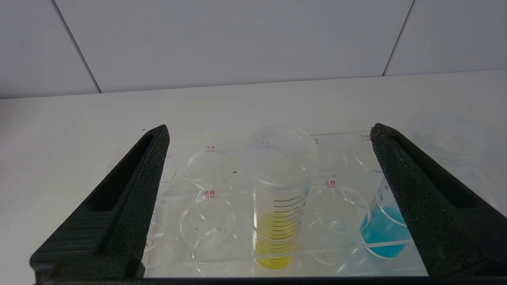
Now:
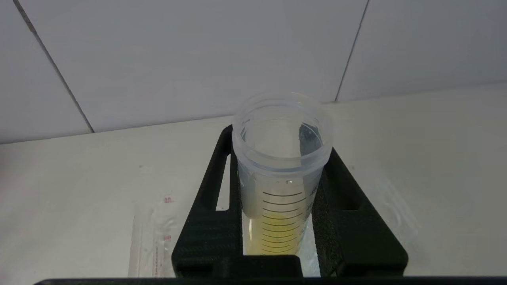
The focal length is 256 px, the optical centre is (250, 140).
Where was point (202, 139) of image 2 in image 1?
[218, 107]
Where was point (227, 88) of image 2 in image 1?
[252, 47]
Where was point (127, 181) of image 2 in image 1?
[125, 145]
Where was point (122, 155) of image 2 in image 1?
[125, 117]
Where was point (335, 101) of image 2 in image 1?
[383, 75]
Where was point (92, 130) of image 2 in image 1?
[99, 90]
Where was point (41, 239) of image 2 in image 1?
[18, 199]
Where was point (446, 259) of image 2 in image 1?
out of view
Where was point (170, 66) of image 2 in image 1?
[185, 13]
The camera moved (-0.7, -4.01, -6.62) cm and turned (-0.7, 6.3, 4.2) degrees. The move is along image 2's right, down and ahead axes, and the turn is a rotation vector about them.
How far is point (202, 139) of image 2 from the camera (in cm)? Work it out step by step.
Match in image 1: (218, 107)
Lens distortion: small
Corrected for the turn = (218, 107) rotated by (0.7, -6.3, -4.2) degrees = (186, 107)
Disparity in y = 107 - 139 = -32 px
Pixels from centre = 107 - 140 = -33 px
Depth = (focal length * move down - pixels from centre * move ahead) / disparity = (256 * (-4.01) - (-33) * (-6.62)) / (-32) = (-1026.56 - 218.46) / (-32) = -1245.02 / (-32) = 38.9 cm
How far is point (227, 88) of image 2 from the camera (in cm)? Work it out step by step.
Match in image 1: (252, 47)
Lens distortion: small
Corrected for the turn = (252, 47) rotated by (0.7, -6.3, -4.2) degrees = (217, 44)
Disparity in y = 44 - 88 = -44 px
Pixels from centre = 44 - 140 = -96 px
Depth = (focal length * move down - pixels from centre * move ahead) / disparity = (256 * (-4.01) - (-96) * (-6.62)) / (-44) = (-1026.56 - 635.52) / (-44) = -1662.08 / (-44) = 37.8 cm
